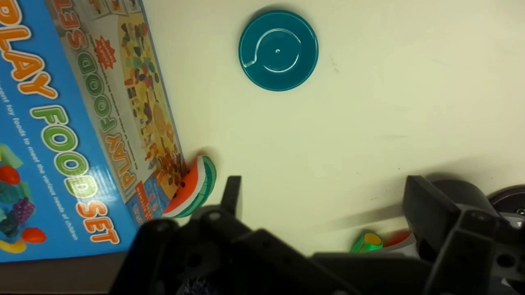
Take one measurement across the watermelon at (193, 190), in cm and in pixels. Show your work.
True size ≈ 4.6 cm
Edges: (181, 183), (207, 199)
Size in the image = sqrt((207 - 181)^2 + (199 - 183)^2) = 31 px
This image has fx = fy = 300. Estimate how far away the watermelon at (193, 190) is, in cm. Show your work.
Depth = focal length * true size / size in the image = 300 * 4.6 / 31 = 44.5 cm
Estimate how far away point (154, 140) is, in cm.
38.2
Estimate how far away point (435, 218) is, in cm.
13.0
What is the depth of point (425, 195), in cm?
13.8
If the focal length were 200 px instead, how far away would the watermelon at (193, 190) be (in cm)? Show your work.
Depth = focal length * true size / size in the image = 200 * 4.6 / 31 = 29.7 cm
